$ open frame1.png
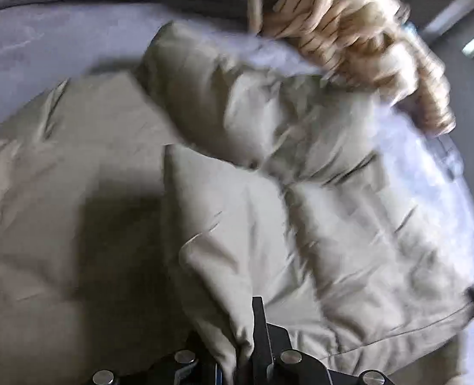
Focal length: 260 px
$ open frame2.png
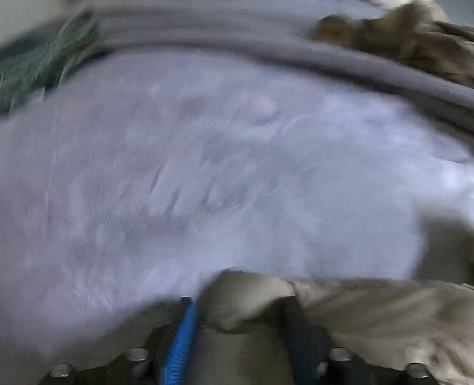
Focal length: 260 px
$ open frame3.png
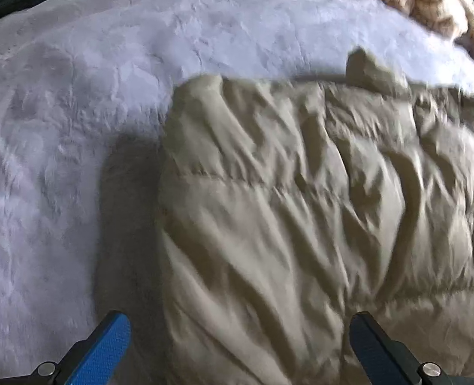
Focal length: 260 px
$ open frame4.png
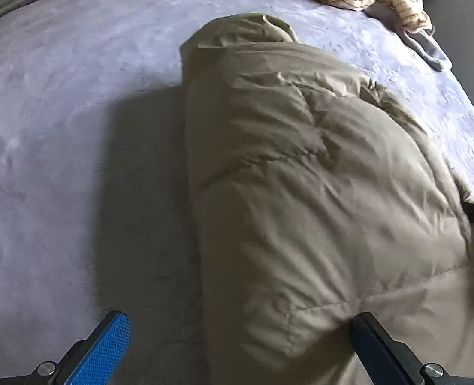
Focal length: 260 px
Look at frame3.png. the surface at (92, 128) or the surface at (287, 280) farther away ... the surface at (92, 128)
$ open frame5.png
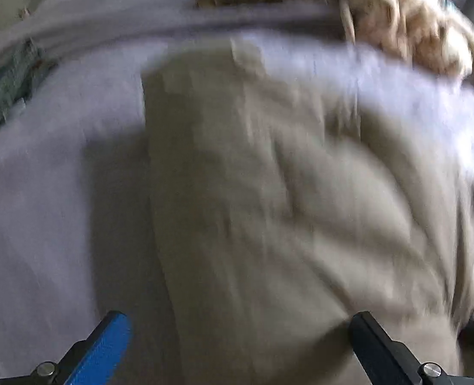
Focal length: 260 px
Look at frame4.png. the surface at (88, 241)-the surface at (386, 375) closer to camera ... the surface at (386, 375)
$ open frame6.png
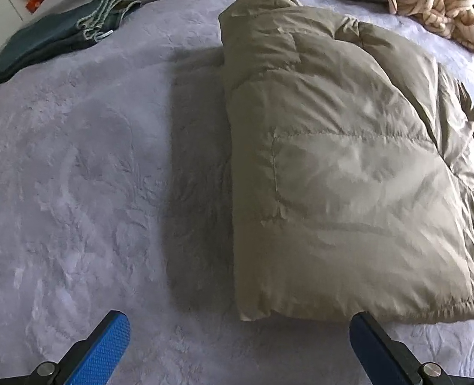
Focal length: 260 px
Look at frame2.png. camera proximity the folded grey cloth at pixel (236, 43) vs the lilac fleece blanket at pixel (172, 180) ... the lilac fleece blanket
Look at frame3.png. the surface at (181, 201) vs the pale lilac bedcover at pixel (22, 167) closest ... the surface at (181, 201)
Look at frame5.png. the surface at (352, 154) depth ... 141 mm
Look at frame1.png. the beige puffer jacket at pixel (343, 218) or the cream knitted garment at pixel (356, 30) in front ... the beige puffer jacket
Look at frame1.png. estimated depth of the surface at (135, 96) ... 170 mm
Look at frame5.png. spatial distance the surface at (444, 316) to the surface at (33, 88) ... 598 mm
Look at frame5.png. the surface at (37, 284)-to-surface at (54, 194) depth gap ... 51 mm
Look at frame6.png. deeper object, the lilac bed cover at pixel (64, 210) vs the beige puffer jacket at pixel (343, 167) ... the lilac bed cover
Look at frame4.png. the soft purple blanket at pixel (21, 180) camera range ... 207 mm
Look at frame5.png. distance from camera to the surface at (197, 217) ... 140 mm
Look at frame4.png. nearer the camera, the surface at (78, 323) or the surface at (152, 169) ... the surface at (78, 323)
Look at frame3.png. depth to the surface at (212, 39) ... 273 mm
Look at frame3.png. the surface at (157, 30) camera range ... 271 mm
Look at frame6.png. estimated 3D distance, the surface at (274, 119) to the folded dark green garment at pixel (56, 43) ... 530 mm
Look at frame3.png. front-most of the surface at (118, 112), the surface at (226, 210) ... the surface at (226, 210)
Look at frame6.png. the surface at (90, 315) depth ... 220 mm
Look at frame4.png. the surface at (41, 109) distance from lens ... 238 mm
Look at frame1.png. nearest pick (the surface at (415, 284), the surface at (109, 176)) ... the surface at (109, 176)
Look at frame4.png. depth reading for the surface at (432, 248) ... 120 mm
